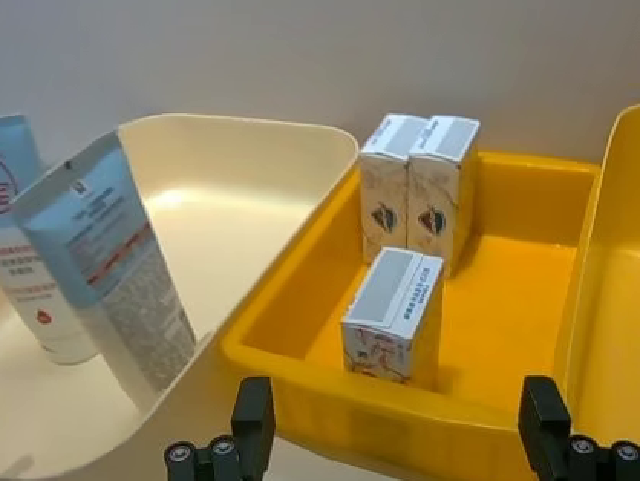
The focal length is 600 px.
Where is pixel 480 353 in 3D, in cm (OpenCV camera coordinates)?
(10.5, 7.4, 38.6)

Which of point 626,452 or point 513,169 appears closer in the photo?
point 626,452

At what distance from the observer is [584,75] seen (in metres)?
0.398

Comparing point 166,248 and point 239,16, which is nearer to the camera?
point 239,16

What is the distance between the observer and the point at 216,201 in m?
0.584

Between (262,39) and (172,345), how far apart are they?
26.9 centimetres

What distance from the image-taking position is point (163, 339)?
338mm

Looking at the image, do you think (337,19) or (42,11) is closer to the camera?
(337,19)

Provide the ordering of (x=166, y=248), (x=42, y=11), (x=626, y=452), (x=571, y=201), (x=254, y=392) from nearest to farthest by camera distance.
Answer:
(x=626, y=452) → (x=254, y=392) → (x=571, y=201) → (x=166, y=248) → (x=42, y=11)

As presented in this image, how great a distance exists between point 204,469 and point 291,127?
41.0 cm

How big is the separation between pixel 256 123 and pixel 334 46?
10.6 cm

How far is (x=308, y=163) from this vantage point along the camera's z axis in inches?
20.92

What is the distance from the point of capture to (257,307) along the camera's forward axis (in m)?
0.347

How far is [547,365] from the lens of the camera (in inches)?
14.47

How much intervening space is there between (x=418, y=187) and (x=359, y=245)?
0.075 metres

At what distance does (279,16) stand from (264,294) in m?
0.237

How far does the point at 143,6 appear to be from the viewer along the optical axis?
1.725 feet

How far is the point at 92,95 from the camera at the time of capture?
2.018ft

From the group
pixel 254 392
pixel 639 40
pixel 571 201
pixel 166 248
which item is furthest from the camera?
pixel 166 248

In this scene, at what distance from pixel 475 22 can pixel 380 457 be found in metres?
0.291

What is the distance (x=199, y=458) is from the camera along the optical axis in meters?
0.144

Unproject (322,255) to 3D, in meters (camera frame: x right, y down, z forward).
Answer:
(0.002, 0.010, 0.406)

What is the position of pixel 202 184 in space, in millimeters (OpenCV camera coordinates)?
(-112, -53, 595)
